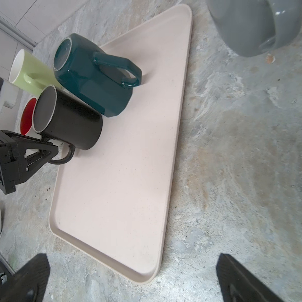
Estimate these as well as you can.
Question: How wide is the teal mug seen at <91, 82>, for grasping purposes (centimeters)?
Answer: Just about 7.5 cm.

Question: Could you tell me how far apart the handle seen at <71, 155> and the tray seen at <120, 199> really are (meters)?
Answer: My estimate is 0.141 m.

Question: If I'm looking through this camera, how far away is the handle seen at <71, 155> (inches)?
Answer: Approximately 13.6 in.

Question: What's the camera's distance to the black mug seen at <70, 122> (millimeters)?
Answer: Approximately 296 mm.

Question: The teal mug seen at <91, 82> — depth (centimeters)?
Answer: About 25.9 cm.

